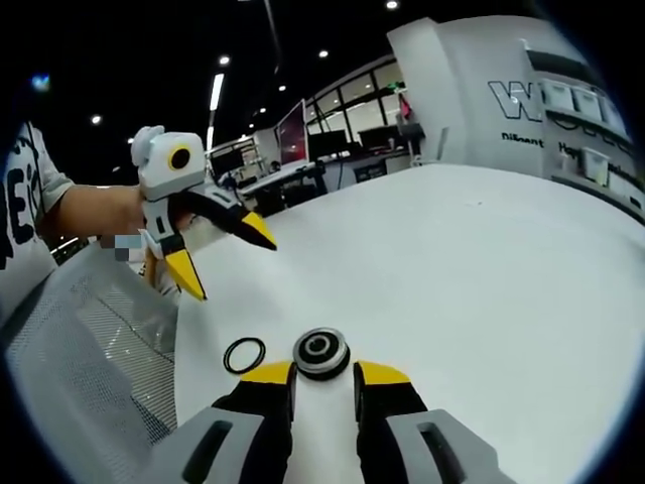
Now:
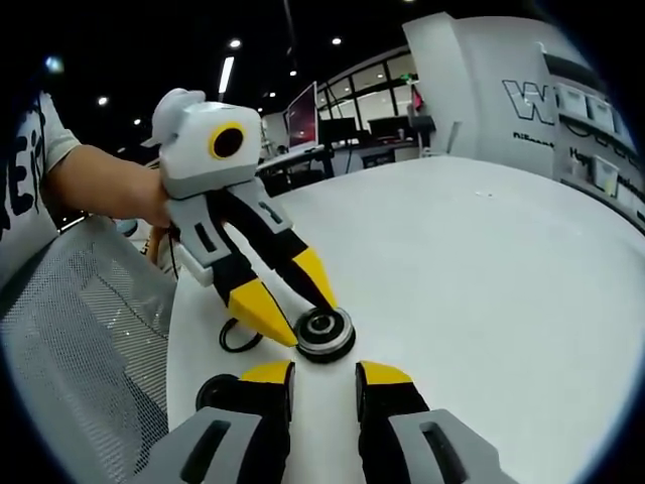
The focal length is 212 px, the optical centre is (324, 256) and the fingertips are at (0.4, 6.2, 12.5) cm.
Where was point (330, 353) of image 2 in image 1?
[326, 371]
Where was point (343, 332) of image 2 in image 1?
[338, 351]
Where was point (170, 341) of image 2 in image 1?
[177, 362]
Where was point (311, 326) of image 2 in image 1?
[309, 347]
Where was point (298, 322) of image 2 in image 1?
[296, 344]
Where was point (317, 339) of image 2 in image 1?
[315, 359]
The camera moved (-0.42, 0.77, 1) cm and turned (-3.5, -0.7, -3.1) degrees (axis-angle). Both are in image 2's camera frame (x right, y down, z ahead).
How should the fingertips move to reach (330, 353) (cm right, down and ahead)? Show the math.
In image 1: (326, 371)
Lens distortion: small
Without the rotation = (326, 371) rotated by (3.5, 0.7, 3.1) degrees = (323, 355)
Shift in x = 323 - 330 = -7 px, too small to triangulate
Depth by eye ≈ 12.7 cm
Right of the camera ≈ 0.4 cm
Down from the camera ≈ 6.2 cm
Offset = (right, down, depth) - fingertips = (0.4, 6.2, 12.7) - (0.4, 6.2, 12.5) = (0.0, 0.0, 0.2) cm
Is that point where the fingertips would close? yes
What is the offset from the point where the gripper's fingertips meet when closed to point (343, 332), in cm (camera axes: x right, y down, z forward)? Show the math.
In image 1: (338, 351)
Lens distortion: small
Without the rotation = (338, 351) rotated by (3.5, 0.7, 3.1) degrees = (336, 337)
Shift in x = 336 - 343 = -7 px, too small to triangulate
Depth by eye ≈ 13.2 cm
Right of the camera ≈ 1.2 cm
Down from the camera ≈ 4.9 cm
Offset = (right, down, depth) - fingertips = (1.2, 4.9, 13.2) - (0.4, 6.2, 12.5) = (0.8, -1.3, 0.7) cm
Is that point where the fingertips would close? maybe
